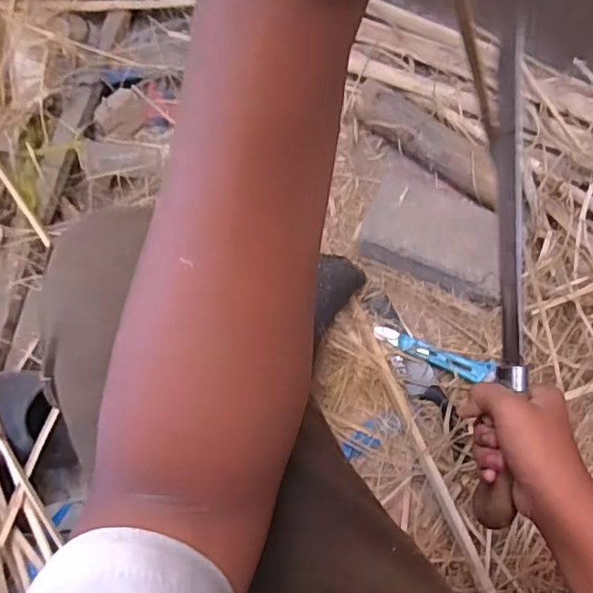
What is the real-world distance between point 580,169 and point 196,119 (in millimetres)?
713

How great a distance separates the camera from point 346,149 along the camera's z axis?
86.7cm

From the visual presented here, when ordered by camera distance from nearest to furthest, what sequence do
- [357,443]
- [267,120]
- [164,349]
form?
[267,120]
[164,349]
[357,443]

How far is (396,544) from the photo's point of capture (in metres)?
0.342

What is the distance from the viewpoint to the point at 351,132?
0.870 metres

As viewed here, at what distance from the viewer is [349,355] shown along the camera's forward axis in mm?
736

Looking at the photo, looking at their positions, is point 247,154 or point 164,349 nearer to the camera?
point 247,154

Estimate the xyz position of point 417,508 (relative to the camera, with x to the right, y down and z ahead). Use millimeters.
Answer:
(153, 272, 670)

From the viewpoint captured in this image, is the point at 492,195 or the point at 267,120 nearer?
the point at 267,120

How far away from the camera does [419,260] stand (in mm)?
733

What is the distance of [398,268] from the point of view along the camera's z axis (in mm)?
771

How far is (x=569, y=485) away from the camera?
338 millimetres

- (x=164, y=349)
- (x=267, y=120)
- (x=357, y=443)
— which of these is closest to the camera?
(x=267, y=120)

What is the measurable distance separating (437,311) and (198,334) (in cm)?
58.1

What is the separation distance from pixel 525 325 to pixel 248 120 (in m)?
0.588

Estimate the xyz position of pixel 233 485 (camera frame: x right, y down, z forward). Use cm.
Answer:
(-2.7, 8.3, 24.4)

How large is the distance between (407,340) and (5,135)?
23.56 inches

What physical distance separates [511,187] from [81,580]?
36.9cm

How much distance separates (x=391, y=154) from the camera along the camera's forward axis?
85.6 cm

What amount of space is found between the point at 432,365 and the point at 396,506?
0.621 ft

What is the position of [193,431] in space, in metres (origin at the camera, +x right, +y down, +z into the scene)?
(-0.041, 0.057, 0.237)

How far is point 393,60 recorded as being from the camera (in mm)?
882
